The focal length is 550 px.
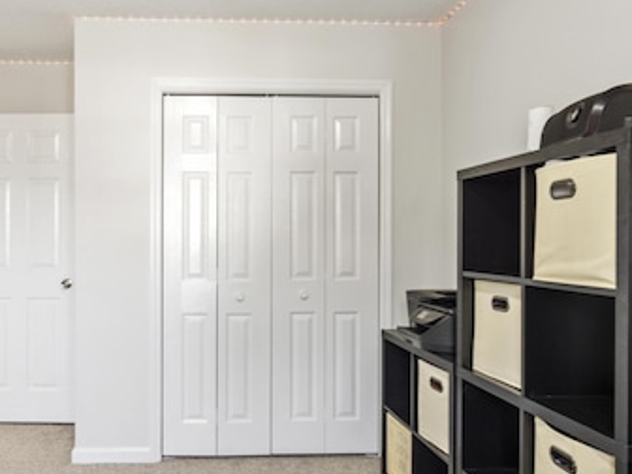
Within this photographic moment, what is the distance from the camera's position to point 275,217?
10.2ft

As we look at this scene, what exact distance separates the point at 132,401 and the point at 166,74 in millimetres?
1818

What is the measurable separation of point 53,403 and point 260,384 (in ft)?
4.80

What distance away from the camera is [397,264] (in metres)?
3.28

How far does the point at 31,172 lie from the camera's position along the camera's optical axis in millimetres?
3370

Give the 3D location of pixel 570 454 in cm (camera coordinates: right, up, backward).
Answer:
(63, -55, -156)

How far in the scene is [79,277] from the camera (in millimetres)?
2821

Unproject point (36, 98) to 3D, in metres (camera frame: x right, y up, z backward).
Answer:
(-1.94, 0.96, -3.51)

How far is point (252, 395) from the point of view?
3085mm

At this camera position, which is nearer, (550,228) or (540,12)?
(550,228)

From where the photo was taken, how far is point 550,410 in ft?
5.41

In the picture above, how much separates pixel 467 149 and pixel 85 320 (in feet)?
7.28

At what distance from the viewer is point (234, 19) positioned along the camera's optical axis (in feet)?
9.85

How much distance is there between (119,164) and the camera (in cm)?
287

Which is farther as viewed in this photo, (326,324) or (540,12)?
(326,324)

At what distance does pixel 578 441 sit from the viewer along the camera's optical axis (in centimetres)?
153

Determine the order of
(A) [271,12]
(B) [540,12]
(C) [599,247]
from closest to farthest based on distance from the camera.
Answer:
(C) [599,247], (B) [540,12], (A) [271,12]

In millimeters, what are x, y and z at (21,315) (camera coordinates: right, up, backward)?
(-1954, -522, -3347)

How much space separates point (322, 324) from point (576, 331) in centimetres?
156

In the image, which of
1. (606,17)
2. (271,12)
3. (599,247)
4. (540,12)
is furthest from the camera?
(271,12)

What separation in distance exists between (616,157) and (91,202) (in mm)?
2365

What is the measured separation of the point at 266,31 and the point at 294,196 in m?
0.93
